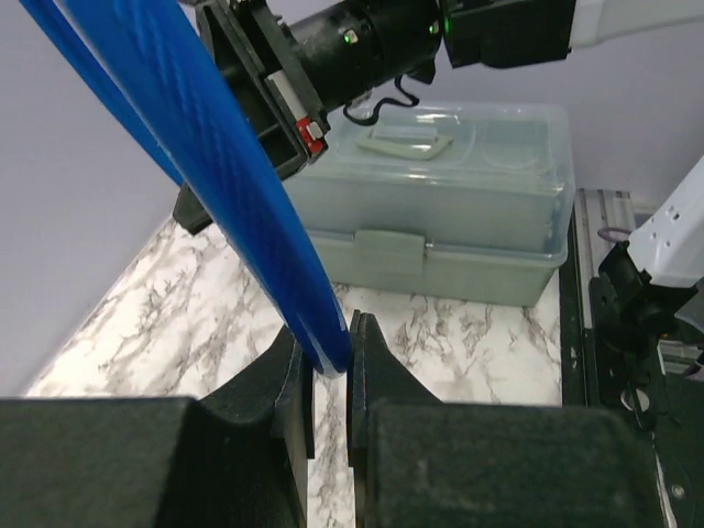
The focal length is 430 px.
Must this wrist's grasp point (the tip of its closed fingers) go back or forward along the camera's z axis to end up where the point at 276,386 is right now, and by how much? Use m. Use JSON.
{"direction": "back", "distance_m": 0.066}

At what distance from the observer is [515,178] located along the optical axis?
479 mm

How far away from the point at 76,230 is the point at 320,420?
766 mm

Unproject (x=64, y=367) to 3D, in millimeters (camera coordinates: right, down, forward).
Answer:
(-430, 146, 630)

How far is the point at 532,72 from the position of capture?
2.106 feet

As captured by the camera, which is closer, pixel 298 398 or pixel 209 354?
pixel 298 398

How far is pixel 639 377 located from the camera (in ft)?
1.69

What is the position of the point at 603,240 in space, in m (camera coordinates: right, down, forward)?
(0.394, -0.046, 0.681)

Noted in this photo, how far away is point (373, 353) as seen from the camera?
102 mm

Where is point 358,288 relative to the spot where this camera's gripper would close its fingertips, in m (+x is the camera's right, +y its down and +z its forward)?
(0.010, 0.011, 0.522)

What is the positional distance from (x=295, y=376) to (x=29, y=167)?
68.1 centimetres

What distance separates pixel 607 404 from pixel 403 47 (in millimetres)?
463

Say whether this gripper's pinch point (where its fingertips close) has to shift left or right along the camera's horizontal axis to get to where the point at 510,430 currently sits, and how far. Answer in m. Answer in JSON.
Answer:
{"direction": "right", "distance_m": 0.018}

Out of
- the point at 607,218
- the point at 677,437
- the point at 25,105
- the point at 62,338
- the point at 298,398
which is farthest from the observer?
the point at 607,218

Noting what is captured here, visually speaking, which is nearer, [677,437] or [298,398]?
[298,398]

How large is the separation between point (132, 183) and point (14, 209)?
8.30 inches

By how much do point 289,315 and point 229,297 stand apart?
63.4 cm

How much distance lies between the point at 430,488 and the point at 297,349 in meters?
0.08

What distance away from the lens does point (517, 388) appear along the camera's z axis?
53.2cm

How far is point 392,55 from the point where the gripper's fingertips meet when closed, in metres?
0.20

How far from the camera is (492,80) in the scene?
669mm

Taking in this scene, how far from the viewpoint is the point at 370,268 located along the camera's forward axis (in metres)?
0.58

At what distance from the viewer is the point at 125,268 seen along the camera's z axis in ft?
2.50

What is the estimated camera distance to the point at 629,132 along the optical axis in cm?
66.5

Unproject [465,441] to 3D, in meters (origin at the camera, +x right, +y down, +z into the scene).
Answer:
(0.008, 0.013, 0.032)

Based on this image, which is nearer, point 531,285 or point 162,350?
point 531,285

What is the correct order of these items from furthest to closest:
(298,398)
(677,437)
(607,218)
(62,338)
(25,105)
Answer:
(607,218) > (62,338) > (25,105) > (677,437) > (298,398)
